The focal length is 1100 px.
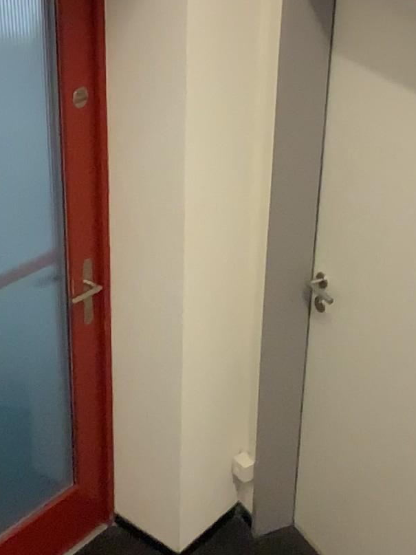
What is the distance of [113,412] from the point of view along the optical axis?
3.63m

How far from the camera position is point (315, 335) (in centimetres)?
350

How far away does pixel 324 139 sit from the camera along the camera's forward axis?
3172mm

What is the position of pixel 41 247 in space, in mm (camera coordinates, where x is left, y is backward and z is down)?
(633, -4193, -113)

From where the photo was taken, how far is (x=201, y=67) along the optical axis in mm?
2988

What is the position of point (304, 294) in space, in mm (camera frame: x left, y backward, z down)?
(-305, -3462, 53)

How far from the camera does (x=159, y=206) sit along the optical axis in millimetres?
3125

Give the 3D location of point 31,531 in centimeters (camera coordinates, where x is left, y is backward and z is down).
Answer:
(59, -370, 85)

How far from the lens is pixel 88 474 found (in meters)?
3.78

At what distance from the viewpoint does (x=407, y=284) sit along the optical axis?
3.01m

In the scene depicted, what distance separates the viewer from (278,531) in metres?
3.85

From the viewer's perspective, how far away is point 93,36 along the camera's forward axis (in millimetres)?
3047
